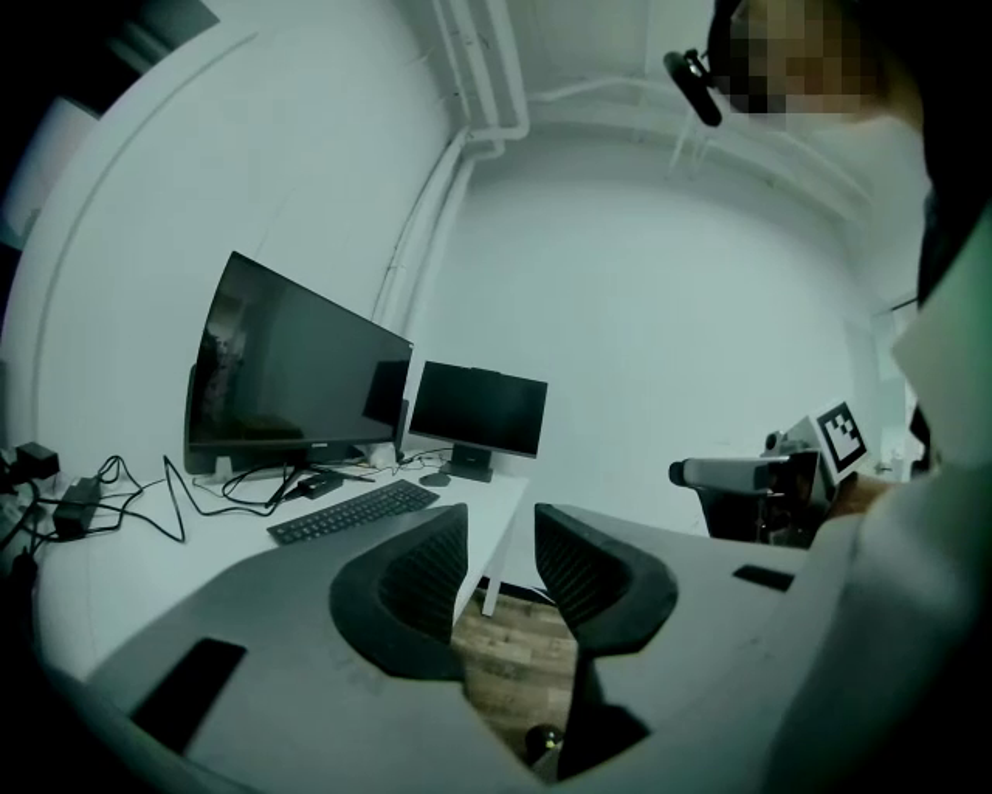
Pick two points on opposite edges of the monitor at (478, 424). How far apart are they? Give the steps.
Real size: about 53.4 cm
Edge pixels: (414, 411), (540, 437)
Apparent size = sqrt((540 - 414)^2 + (437 - 411)^2) = 129 px
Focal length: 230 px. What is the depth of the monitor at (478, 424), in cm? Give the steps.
Depth = focal length * real size / apparent size = 230 * 53.4 / 129 = 95.2 cm
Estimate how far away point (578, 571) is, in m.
0.066
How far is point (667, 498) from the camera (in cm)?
99.8
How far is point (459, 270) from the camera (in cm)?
134.1
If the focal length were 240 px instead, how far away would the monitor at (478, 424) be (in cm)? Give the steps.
Depth = focal length * real size / apparent size = 240 * 53.4 / 129 = 99.3 cm
